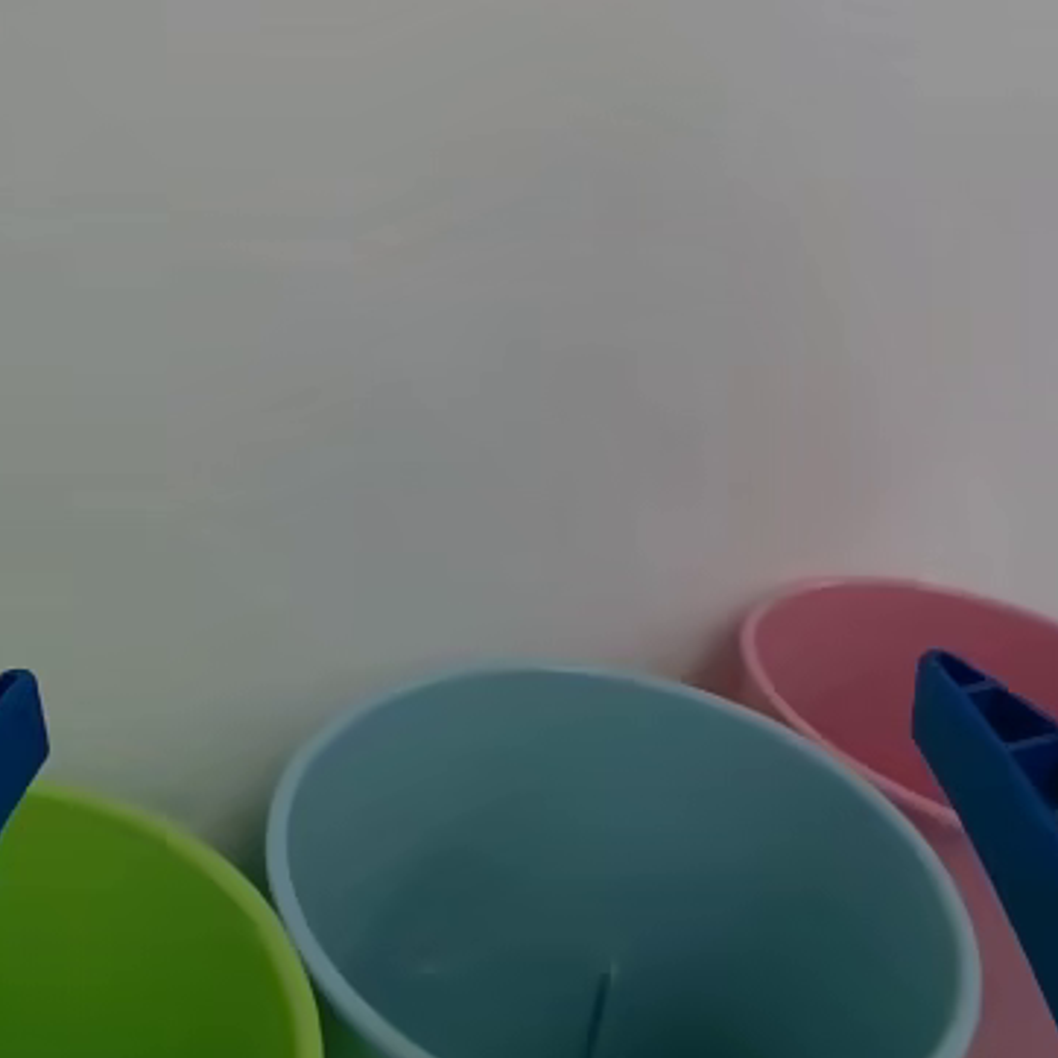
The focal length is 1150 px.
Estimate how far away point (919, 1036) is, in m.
0.255
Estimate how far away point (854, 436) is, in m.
0.433
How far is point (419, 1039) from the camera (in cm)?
35.2
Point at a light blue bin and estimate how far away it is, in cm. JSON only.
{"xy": [623, 980], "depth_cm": 35.9}
